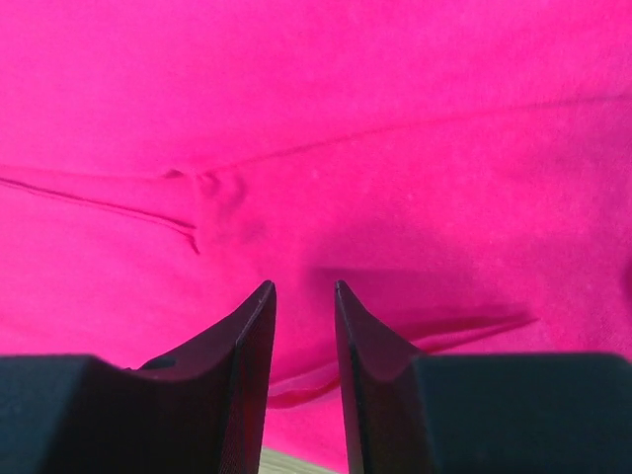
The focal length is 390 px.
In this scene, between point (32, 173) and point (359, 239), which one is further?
point (32, 173)

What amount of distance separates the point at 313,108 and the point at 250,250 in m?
0.07

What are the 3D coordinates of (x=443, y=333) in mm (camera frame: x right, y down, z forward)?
(53, 40, 163)

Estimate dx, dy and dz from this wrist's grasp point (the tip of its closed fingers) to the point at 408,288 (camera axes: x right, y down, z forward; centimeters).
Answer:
(4.4, 0.2, 1.7)

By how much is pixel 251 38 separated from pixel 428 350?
153 mm

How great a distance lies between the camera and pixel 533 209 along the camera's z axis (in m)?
0.15

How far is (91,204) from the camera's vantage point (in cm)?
20.8

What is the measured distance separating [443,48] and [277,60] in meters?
0.07

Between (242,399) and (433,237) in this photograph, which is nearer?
(242,399)

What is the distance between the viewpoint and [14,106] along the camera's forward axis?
214 mm

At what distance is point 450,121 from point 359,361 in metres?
0.11

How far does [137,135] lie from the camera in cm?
19.1

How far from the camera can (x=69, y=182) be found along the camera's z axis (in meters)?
0.21

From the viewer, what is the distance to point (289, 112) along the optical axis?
164 mm

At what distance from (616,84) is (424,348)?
120 mm

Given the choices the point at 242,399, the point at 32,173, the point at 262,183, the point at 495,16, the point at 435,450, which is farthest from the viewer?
the point at 32,173

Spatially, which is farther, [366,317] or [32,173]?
[32,173]

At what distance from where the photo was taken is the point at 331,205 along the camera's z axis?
0.549 feet

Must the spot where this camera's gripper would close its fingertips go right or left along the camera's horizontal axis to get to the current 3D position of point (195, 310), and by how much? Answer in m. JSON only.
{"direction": "left", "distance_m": 0.059}

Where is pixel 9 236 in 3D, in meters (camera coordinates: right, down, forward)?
(-0.190, -0.002, 0.235)

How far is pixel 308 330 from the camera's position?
0.18 m

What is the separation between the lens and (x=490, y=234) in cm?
15.2

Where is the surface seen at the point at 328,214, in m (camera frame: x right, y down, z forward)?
(0.004, -0.011, 0.168)

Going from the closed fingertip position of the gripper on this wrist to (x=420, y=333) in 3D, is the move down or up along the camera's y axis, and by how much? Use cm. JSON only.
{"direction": "down", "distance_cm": 2.1}

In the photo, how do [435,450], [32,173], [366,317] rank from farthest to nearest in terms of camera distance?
[32,173]
[366,317]
[435,450]

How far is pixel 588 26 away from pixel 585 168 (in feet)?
0.16

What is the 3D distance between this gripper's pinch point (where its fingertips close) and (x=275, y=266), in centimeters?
3.6
